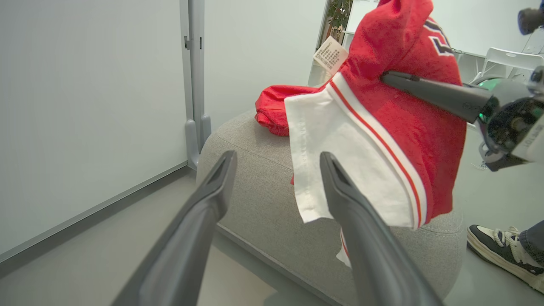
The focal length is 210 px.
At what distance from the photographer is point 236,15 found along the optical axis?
2.351 ft

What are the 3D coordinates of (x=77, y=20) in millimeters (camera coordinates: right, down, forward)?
(-379, -247, 380)

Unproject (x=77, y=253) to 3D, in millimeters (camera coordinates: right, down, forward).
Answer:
(-493, 270, 497)

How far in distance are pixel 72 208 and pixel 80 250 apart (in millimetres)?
115

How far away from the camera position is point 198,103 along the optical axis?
722mm

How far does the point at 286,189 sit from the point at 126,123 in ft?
1.502

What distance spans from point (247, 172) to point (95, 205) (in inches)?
17.89

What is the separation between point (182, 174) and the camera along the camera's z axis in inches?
31.70

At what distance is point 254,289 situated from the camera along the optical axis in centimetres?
49.7

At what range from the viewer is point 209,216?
7.4 cm

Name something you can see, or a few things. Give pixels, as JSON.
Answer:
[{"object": "held jersey", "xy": [403, 128]}]

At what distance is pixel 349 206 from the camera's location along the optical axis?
78 mm

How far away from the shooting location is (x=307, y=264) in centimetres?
40.1

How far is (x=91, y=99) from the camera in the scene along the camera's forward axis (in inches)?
17.69

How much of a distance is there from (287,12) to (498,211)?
4.359 ft

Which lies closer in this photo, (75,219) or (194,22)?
(75,219)

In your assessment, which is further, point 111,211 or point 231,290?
point 111,211

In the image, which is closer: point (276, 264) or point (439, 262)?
point (439, 262)
